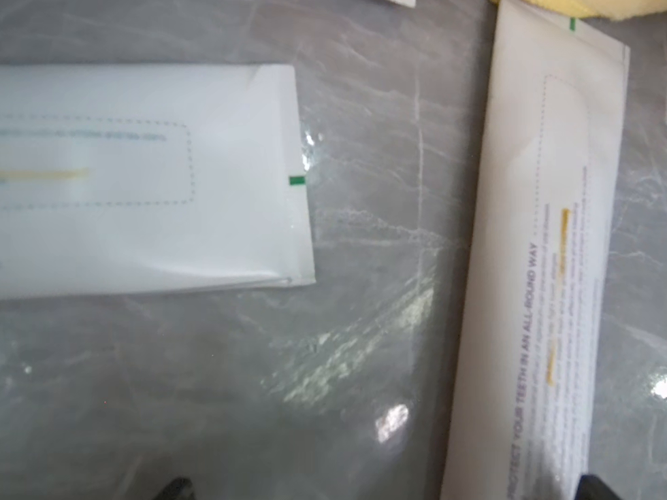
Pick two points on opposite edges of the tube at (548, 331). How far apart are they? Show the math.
Physical size: about 3.6 cm
Endpoints: (462, 323), (599, 336)
Size in pixels = sqrt((599 - 462)^2 + (336 - 323)^2) = 138 px
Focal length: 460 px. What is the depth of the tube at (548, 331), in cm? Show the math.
Distance from the camera = focal length * physical size / size in pixels = 460 * 3.6 / 138 = 12.0 cm
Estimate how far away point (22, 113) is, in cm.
8.0
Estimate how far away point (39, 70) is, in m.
0.087
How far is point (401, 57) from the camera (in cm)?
12.3
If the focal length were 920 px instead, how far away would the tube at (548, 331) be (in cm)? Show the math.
Distance from the camera = focal length * physical size / size in pixels = 920 * 3.6 / 138 = 24.0 cm
